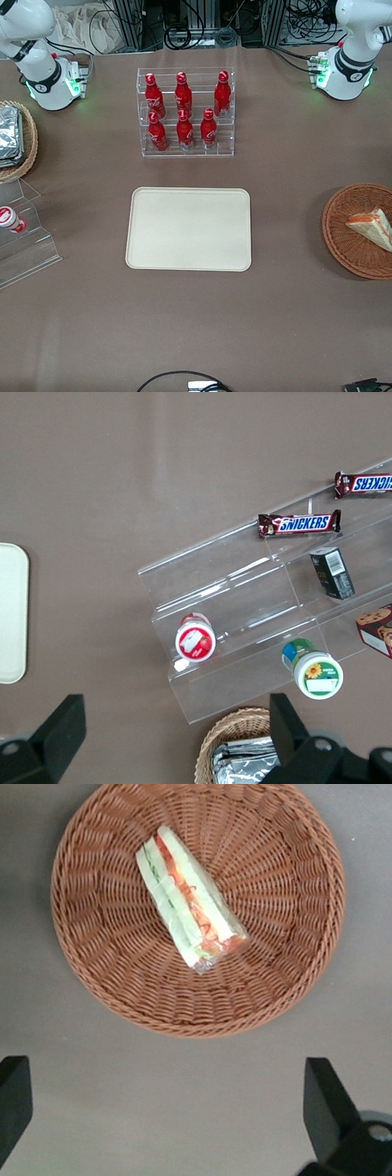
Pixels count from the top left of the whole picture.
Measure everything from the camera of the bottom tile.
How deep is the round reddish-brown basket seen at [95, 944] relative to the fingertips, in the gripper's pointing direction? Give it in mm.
Around 340 mm to go.
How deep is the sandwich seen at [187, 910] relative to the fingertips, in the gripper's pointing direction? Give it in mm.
Around 256 mm to go.
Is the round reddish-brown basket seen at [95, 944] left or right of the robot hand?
The round reddish-brown basket seen at [95, 944]? left.
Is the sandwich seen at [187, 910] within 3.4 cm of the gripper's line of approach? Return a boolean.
True
